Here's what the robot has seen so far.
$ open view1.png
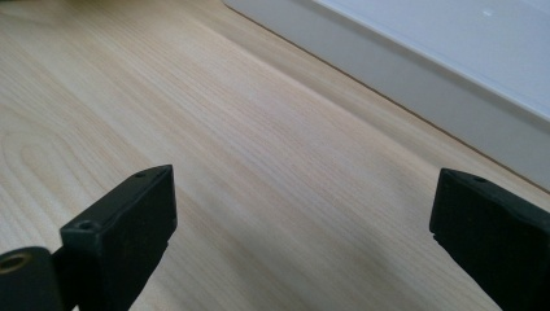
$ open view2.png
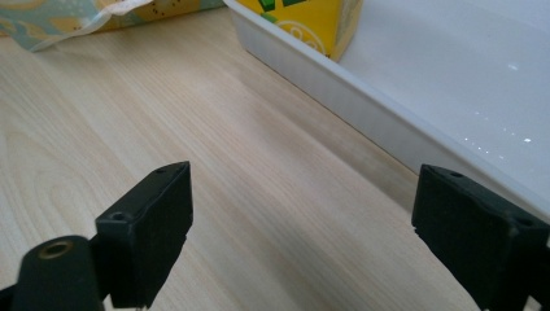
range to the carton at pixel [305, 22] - 0.141 m
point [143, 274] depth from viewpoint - 0.066 m
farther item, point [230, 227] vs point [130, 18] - point [130, 18]
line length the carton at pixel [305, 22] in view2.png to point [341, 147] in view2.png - 0.067 m
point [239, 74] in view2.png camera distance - 0.178 m
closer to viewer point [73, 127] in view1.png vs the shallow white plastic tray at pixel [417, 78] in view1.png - the shallow white plastic tray at pixel [417, 78] in view1.png
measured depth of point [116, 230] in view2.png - 0.061 m
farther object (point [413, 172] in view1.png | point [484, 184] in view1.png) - point [413, 172] in view1.png
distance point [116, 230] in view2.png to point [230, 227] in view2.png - 0.082 m
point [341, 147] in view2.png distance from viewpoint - 0.154 m
